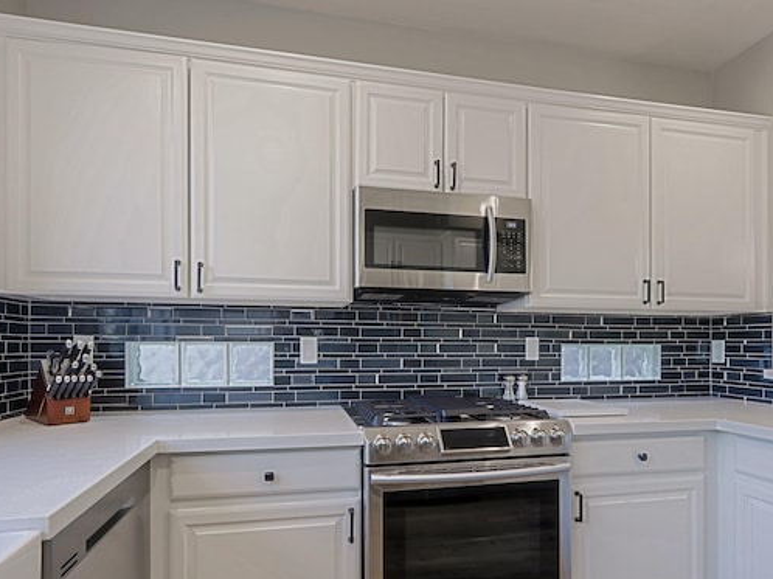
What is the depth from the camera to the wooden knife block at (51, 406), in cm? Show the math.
Opposite edges: (28, 402), (91, 402)
Actual size across the view ≈ 21.7 cm
Size in pixels = 91 - 28 = 63 px
Focal length ≈ 530 px
Depth = focal length · actual size / size in pixels = 530 · 21.7 / 63 = 182.6 cm
